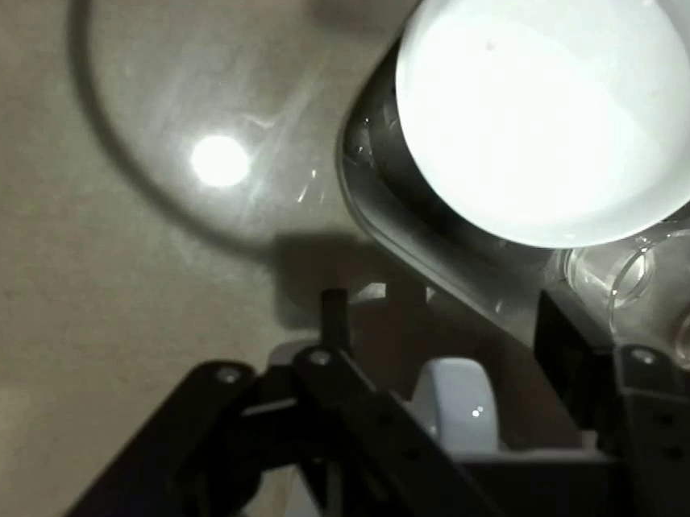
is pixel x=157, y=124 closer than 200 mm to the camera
Yes
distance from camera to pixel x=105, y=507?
81 mm
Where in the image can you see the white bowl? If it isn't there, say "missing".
x=571, y=116
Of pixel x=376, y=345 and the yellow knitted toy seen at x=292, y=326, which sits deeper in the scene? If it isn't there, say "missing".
missing
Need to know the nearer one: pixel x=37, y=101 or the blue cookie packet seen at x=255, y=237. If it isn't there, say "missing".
missing
